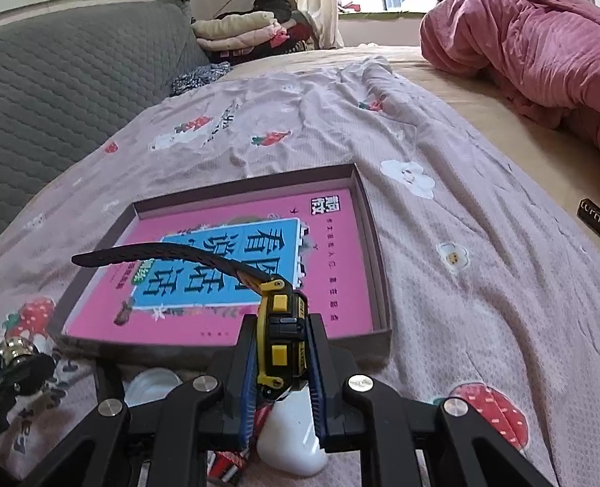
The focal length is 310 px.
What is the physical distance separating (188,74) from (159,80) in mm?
179

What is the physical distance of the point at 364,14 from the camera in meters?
2.225

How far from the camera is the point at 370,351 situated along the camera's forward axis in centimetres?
18.3

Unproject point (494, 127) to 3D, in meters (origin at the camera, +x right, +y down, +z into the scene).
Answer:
(0.376, -0.221, 0.485)

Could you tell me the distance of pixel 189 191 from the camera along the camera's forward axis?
376 mm

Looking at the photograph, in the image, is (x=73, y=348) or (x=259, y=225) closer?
(x=73, y=348)

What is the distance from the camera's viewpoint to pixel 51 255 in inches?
14.28

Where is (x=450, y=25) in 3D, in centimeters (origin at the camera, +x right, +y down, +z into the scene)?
(44.7, -63.2, 66.6)

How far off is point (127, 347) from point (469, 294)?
10.70 inches

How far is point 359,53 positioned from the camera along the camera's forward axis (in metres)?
1.247

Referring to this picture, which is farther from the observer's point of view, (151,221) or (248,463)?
(151,221)

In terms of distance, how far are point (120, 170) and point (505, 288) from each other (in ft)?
2.212

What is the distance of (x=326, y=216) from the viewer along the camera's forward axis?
0.325m

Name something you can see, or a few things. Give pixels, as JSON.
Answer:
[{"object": "gold knob", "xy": [16, 347]}, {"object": "rolled pink quilt", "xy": [592, 91]}]

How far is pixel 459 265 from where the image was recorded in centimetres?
25.0

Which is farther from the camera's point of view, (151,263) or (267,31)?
(267,31)

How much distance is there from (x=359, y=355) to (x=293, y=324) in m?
0.103

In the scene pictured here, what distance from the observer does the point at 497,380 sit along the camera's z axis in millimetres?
162
